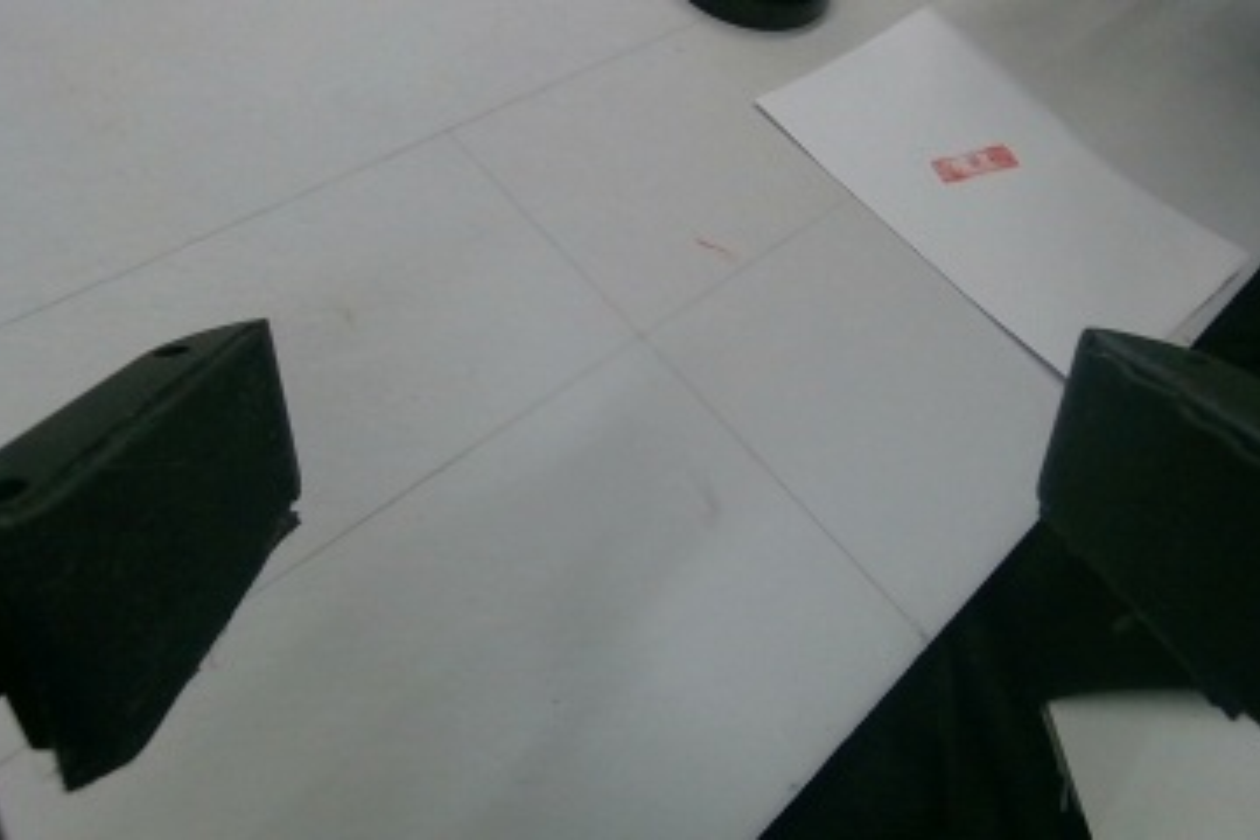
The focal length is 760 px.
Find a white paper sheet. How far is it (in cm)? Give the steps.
Position in the image: (1072, 253)
Edge pixels: (832, 63), (1171, 327)
Size in pixels = sqrt((1171 - 832)**2 + (327 - 63)**2) = 430 px
Physical size ~ 14.7 cm
Depth = focal length * physical size / size in pixels = 760 * 14.7 / 430 = 26.0 cm
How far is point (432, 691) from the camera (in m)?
0.157
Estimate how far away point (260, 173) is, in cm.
21.2
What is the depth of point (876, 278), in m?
0.233
